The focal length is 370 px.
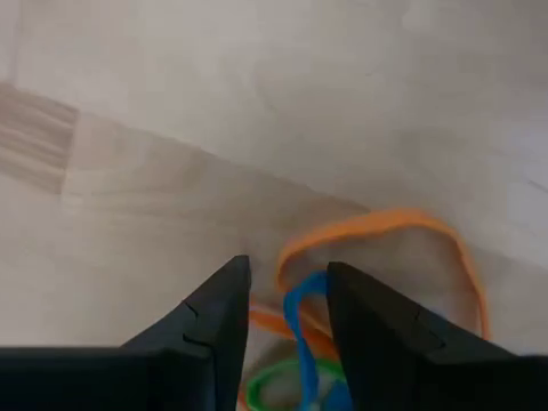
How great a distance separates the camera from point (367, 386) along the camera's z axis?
0.256 ft

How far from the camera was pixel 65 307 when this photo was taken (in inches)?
4.61

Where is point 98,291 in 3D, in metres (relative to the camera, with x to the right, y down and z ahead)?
(-0.056, 0.028, 0.115)

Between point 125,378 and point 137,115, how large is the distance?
0.273 feet

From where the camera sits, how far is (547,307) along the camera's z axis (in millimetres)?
112

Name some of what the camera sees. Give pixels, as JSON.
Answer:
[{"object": "blue band", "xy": [292, 308]}]

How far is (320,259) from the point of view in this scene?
0.11 meters

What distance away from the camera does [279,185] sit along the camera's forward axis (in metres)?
0.10

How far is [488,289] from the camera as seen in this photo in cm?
11.1

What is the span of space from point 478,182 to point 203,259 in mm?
81

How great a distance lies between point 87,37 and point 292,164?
0.07 m

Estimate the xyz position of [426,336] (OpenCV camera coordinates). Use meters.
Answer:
(0.026, 0.022, 0.064)

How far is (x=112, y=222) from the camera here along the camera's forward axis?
0.359 feet

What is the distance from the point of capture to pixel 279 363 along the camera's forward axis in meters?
0.12

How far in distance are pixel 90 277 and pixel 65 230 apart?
0.02 m
